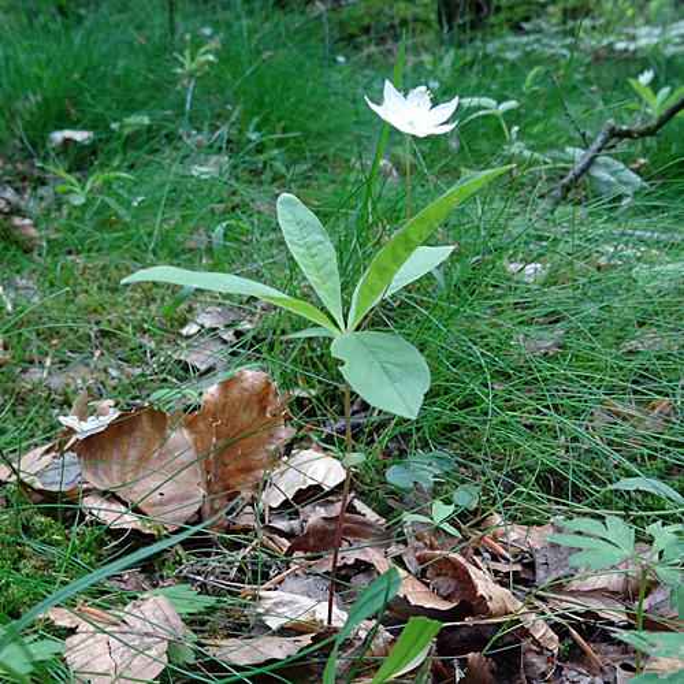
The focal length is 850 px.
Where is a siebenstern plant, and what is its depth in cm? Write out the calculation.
Location: (348, 330)
Endpoints: (290, 194), (331, 609)
Apparent size = √((331 - 290)² + (609 - 194)²) = 417 px
Actual size ≈ 7.2 cm
Distance = focal length · actual size / apparent size = 850 · 7.2 / 417 = 14.7 cm
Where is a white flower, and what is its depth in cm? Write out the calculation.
Location: (415, 111)
Endpoints: (365, 100), (454, 123)
Apparent size = √((454 - 365)² + (123 - 100)²) = 92 px
Actual size ≈ 1.9 cm
Distance = focal length · actual size / apparent size = 850 · 1.9 / 92 = 17.6 cm
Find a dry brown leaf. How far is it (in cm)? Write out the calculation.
Location: (235, 438)
Endpoints: (211, 528), (255, 372)
Apparent size = √((255 - 211)² + (528 - 372)²) = 162 px
Actual size ≈ 3.8 cm
Distance = focal length · actual size / apparent size = 850 · 3.8 / 162 = 19.9 cm
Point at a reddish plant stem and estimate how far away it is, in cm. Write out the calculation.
Location: (345, 498)
Endpoints: (331, 624), (348, 383)
Apparent size = √((348 - 331)² + (624 - 383)²) = 242 px
Actual size ≈ 4.4 cm
Distance = focal length · actual size / apparent size = 850 · 4.4 / 242 = 15.5 cm
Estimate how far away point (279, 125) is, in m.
0.400
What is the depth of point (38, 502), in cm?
19.5
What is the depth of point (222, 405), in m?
0.202
